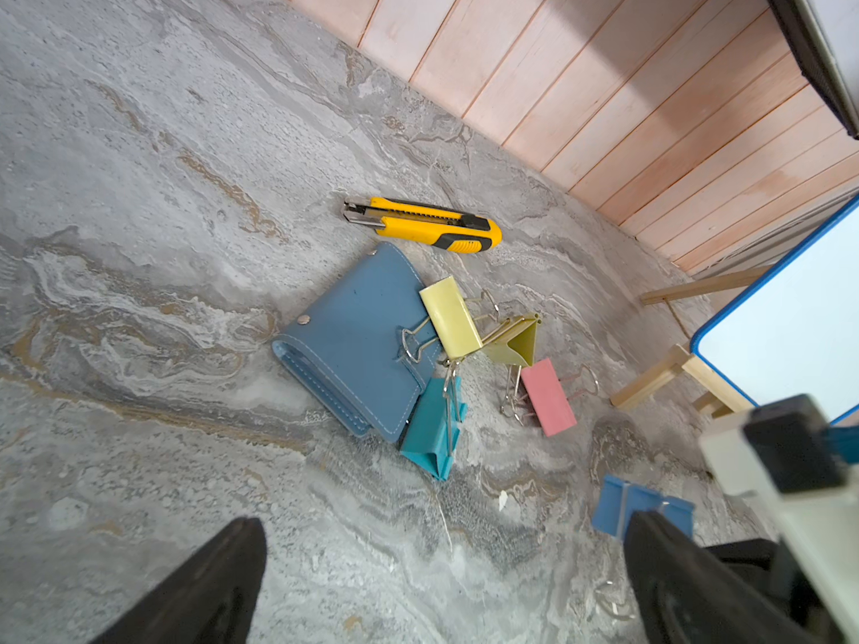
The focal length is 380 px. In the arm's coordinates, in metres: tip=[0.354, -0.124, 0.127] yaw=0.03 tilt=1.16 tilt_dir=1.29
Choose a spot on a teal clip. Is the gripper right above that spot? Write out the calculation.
Teal clip: at (426, 450)
Where the gripper would land: (298, 553)
Error right in the picture ≈ 0.054 m
Error up in the picture ≈ 0.046 m
Picture right, in the arm's axes = (cos(yaw), sin(yaw)) = (cos(0.03), sin(0.03)) = (1.000, 0.030)
Picture up, in the arm's axes = (-sin(yaw), cos(yaw)) = (-0.030, 1.000)
Move = error right × picture right + error up × picture up = 0.054 × (1.000, 0.030) + 0.046 × (-0.030, 1.000) = (0.053, 0.048) m
New position = tip + move = (0.354, -0.124) + (0.053, 0.048) = (0.407, -0.076) m
Distance to move = √(0.053² + 0.048²) = 0.072 m
Lined up (within 0.02 m)? 0.072 ≥ 0.02, so no
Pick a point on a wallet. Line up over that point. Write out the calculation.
Wallet: at (338, 347)
Where the gripper would land: (298, 553)
Error right in the picture ≈ -0.005 m, ignoring height (the point only appears right of the landing spot because of the viewpoint)
Error up in the picture ≈ 0.085 m
Picture right, in the arm's axes = (cos(yaw), sin(yaw)) = (cos(0.03), sin(0.03)) = (1.000, 0.030)
Picture up, in the arm's axes = (-sin(yaw), cos(yaw)) = (-0.030, 1.000)
Move = error right × picture right + error up × picture up = -0.005 × (1.000, 0.030) + 0.085 × (-0.030, 1.000) = (-0.008, 0.085) m
New position = tip + move = (0.354, -0.124) + (-0.008, 0.085) = (0.346, -0.039) m
Distance to move = √((-0.008)² + 0.085²) = 0.085 m
Lined up before moving (within 0.02 m)? 0.085 ≥ 0.02, so no
